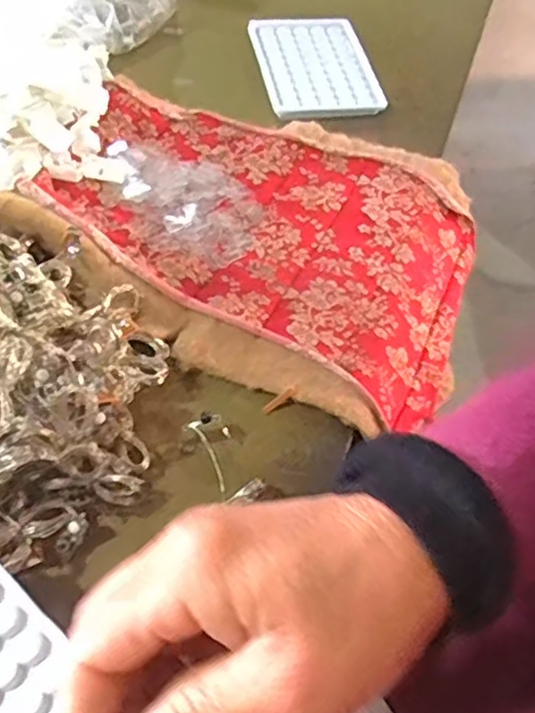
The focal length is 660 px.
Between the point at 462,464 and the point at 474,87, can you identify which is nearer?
the point at 462,464

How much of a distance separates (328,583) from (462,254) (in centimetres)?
36.0

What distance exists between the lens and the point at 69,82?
1.557ft

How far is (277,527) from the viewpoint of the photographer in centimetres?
20.1

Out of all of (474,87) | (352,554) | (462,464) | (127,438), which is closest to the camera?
(352,554)

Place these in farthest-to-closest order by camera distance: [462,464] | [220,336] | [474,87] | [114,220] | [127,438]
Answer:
[474,87]
[114,220]
[220,336]
[127,438]
[462,464]

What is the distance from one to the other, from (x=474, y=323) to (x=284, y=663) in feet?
4.328

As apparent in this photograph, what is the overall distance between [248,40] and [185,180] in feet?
0.655

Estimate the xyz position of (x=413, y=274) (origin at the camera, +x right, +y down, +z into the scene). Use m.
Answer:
(0.100, -0.057, 0.449)

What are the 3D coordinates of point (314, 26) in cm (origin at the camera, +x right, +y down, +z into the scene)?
(4.3, -30.5, 59.7)

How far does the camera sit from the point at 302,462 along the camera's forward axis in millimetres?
362

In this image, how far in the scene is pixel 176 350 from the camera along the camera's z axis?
392 mm

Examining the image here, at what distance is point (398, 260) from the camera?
44.6cm

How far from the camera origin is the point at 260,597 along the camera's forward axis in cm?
18.8

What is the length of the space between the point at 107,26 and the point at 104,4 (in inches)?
0.66

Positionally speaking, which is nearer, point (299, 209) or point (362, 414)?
point (362, 414)

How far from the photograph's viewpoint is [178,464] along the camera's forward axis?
0.360 meters

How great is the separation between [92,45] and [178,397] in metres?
0.337

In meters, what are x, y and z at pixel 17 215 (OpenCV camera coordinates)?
(-0.152, -0.086, 0.395)

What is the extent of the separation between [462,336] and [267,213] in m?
1.052

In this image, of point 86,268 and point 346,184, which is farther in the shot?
point 346,184

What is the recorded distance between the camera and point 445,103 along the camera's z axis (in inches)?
21.74

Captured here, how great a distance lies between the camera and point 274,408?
38.2 cm
